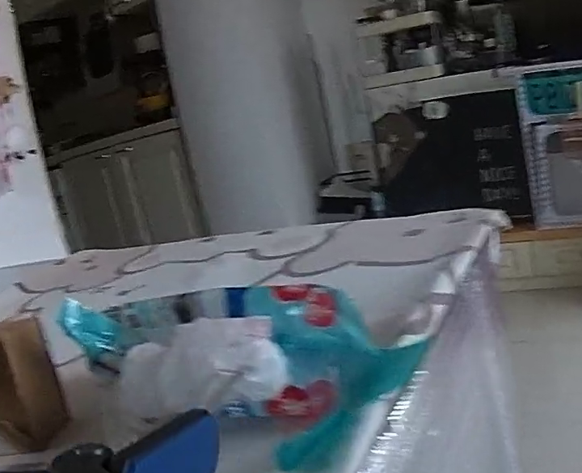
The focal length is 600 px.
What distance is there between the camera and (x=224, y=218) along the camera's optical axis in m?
2.830

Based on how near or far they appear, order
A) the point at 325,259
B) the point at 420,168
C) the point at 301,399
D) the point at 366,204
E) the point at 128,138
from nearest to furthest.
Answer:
the point at 301,399 < the point at 325,259 < the point at 420,168 < the point at 366,204 < the point at 128,138

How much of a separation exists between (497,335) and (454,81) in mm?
1759

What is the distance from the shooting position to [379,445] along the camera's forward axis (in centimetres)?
30.5

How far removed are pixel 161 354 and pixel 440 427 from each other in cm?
20.2

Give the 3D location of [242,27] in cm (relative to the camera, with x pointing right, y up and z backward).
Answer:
(-23.5, 88.6, -248.0)

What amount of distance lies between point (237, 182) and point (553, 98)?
1.421 m

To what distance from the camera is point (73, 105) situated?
12.284 feet

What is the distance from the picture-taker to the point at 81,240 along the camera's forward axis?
11.152 ft

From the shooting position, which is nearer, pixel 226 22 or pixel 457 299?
pixel 457 299

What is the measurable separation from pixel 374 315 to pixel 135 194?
9.119ft

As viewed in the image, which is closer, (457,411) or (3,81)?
(457,411)

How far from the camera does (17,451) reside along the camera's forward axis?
0.386m

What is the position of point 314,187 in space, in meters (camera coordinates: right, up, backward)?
(0.106, 0.227, -2.832)

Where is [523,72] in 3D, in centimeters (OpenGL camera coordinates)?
(79.8, 59.1, -196.2)

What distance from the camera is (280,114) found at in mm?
2649

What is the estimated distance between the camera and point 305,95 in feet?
9.173

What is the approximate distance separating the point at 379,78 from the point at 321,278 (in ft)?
6.210

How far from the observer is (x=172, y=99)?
9.153 ft

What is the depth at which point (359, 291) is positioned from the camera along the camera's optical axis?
526 millimetres

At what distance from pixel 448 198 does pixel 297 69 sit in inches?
38.32

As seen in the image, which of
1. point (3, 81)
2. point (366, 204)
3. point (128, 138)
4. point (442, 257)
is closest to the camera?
point (442, 257)

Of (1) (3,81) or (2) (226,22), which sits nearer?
(1) (3,81)
